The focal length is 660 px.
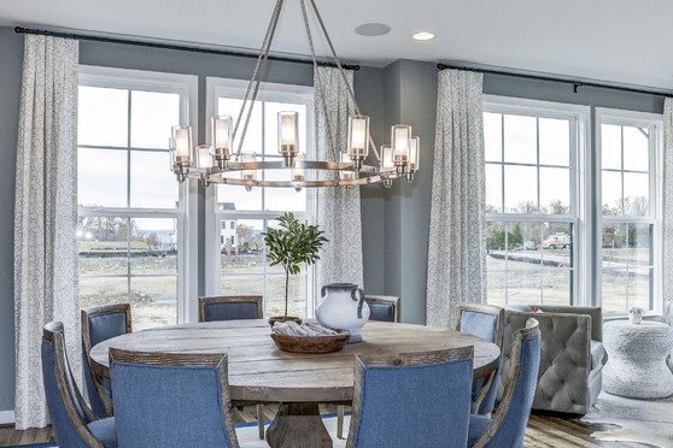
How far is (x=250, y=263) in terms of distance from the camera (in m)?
5.17

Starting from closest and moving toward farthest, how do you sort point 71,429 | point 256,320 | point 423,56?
point 71,429 < point 256,320 < point 423,56

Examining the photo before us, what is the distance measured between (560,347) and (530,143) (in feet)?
6.97

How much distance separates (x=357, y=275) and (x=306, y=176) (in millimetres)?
950

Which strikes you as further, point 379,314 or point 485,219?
point 485,219

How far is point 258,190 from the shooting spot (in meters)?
5.25

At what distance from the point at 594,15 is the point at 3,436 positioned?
15.4ft

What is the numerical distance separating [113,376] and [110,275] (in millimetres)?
3058

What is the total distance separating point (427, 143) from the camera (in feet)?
17.5

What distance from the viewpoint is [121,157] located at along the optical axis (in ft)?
16.2

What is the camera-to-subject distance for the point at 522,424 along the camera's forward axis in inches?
95.5

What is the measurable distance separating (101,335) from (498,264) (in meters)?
3.61

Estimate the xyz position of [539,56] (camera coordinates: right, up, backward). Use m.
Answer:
(1.63, 1.34, -5.21)

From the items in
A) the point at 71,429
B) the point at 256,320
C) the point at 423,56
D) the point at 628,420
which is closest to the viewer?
the point at 71,429

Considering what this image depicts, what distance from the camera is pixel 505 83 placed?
5731 millimetres

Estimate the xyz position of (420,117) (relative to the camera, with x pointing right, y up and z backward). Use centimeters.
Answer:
(68, 86, -530)

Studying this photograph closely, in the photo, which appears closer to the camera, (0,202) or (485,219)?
(0,202)

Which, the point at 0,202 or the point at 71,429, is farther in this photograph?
the point at 0,202

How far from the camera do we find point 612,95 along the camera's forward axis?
618 cm

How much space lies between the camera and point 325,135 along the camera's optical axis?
17.3 ft

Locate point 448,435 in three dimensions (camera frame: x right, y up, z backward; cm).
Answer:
(34, -65, -198)

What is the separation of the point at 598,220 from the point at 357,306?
395cm

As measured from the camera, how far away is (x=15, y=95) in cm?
461
